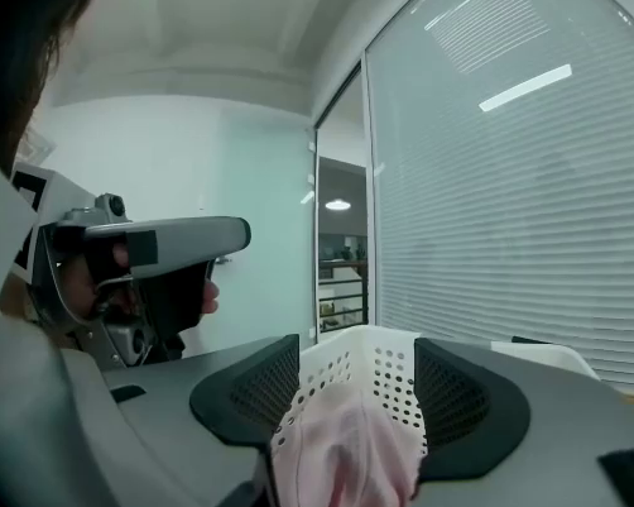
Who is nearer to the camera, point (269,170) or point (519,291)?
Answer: Point (519,291).
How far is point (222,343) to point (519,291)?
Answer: 6.1 feet.
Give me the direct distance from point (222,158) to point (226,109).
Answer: 1.7 feet.
